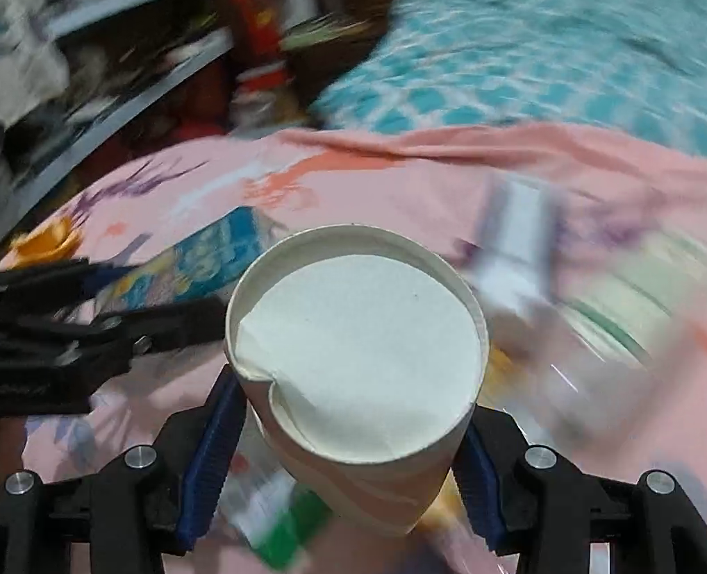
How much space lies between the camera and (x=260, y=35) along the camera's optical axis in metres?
1.71

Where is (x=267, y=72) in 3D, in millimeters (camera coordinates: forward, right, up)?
(1783, -394, 991)

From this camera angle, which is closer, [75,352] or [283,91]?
[75,352]

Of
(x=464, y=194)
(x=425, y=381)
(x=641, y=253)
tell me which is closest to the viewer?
(x=425, y=381)

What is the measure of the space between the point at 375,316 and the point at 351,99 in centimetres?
62.5

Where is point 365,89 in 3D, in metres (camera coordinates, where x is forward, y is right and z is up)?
(0.630, 0.021, 0.313)

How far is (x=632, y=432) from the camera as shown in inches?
7.14

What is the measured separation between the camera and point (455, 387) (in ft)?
0.26

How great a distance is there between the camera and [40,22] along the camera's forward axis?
68.9 centimetres

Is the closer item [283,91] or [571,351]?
[571,351]

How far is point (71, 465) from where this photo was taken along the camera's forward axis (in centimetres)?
22.6

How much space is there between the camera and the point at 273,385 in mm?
78

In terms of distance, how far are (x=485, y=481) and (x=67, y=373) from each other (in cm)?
11.9

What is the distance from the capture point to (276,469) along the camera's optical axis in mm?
203

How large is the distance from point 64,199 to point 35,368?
1.14 m

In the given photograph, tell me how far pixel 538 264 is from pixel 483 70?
64.1 centimetres

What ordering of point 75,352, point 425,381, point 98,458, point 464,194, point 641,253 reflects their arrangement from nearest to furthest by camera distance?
1. point 425,381
2. point 75,352
3. point 641,253
4. point 98,458
5. point 464,194

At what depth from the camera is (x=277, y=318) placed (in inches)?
3.46

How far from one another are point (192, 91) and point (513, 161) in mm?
1702

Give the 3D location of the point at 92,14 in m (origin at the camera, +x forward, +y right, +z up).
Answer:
(0.965, -0.818, 0.861)

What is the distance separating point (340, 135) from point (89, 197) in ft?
1.36

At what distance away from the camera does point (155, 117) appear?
1.52m
